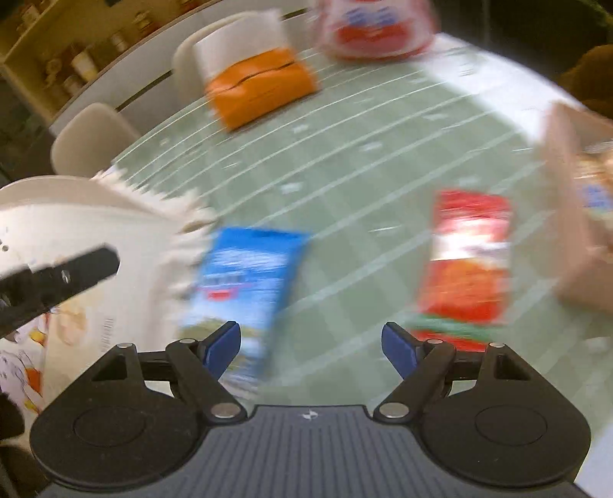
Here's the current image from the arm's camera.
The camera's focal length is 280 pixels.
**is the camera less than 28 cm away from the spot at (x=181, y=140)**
no

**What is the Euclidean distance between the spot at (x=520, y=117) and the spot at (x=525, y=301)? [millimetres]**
~257 mm

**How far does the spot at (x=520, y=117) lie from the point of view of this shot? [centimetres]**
~26.2 cm

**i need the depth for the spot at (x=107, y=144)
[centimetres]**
~86.8 cm

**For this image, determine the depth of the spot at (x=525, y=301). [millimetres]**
~174 mm

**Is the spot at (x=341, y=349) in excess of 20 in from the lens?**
no

